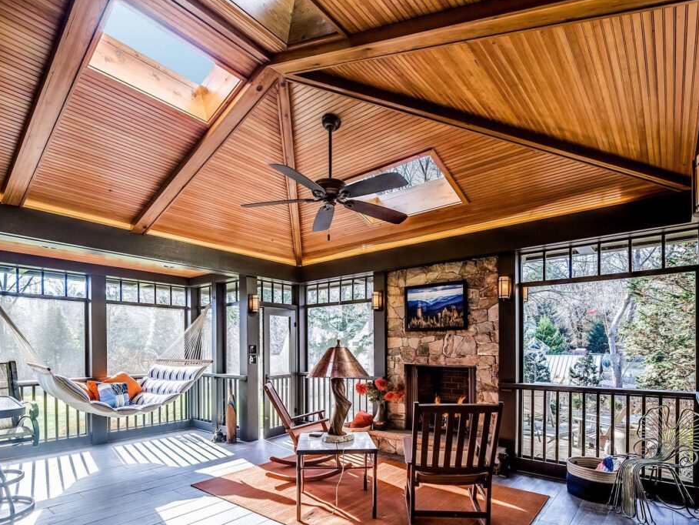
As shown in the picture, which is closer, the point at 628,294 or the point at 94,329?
the point at 628,294

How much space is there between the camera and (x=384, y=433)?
18.8 feet

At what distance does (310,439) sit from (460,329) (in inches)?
96.5

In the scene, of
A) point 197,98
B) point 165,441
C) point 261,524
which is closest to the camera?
point 261,524

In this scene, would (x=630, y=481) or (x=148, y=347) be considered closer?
(x=630, y=481)

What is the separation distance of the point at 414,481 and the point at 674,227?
345 cm

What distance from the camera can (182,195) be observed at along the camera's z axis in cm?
551

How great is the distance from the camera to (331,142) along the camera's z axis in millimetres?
5072

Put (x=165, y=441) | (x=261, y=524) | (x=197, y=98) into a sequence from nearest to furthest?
(x=261, y=524) < (x=197, y=98) < (x=165, y=441)

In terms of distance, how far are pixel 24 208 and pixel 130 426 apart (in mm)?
4027

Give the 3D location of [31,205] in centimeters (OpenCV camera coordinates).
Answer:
(-339, -60, 469)

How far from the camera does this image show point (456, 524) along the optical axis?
12.0 ft

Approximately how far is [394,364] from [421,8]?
184 inches

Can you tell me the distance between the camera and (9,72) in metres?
3.53

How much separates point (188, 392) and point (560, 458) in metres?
6.09

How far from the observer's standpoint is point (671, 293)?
4543 mm

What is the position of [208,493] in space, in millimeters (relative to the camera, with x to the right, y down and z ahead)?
(-1424, 2344, 4403)

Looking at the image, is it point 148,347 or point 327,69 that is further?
point 148,347

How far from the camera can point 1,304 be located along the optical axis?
608cm

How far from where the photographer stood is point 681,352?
4459 mm

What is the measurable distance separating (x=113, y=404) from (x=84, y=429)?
1009 mm

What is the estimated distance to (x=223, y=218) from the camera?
6.06 m

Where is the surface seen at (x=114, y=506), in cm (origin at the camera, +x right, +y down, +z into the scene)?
(-220, 230, 411)
